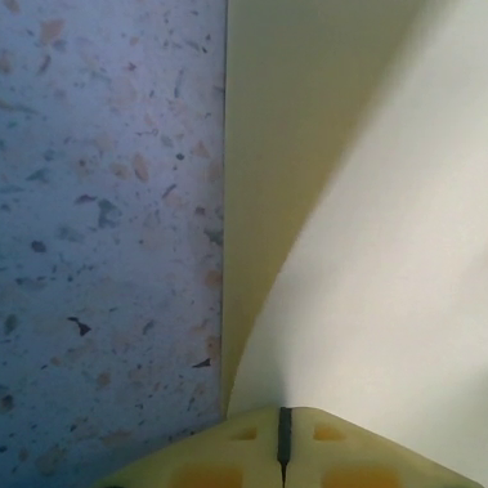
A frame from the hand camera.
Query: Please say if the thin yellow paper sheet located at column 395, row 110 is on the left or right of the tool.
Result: right
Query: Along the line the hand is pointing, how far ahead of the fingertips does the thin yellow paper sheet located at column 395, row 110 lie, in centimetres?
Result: 2.9
